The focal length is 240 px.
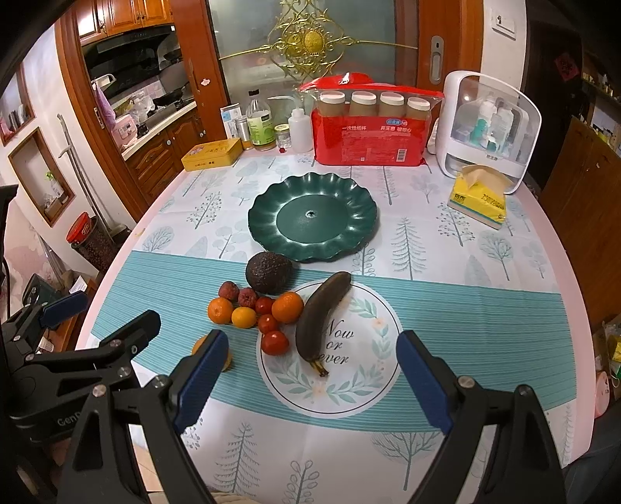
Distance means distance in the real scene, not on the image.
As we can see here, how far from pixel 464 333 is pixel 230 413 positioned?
349 millimetres

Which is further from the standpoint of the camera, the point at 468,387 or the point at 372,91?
the point at 372,91

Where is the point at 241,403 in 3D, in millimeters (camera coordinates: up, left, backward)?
(-180, 91, -265)

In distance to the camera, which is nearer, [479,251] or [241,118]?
[479,251]

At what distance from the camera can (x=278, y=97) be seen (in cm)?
50.5

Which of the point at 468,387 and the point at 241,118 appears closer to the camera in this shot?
the point at 468,387

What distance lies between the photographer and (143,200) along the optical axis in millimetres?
1119

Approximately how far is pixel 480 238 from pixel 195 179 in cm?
73.9

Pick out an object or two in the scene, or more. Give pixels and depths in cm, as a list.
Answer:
- plate (268,229): 42.9 cm
- avocado (269,272): 32.4 cm

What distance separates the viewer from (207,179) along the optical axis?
59.2 centimetres

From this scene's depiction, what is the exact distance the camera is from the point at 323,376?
0.924 feet

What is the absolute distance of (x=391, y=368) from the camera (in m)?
0.278

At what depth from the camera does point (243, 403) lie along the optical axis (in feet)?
0.872

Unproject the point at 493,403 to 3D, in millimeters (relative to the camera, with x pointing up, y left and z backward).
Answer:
(-54, -72, -61)

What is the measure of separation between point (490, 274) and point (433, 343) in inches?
7.34

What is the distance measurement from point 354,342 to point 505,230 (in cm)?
42.8

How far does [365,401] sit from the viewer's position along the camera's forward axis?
10.13 inches

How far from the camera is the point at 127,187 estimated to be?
974mm
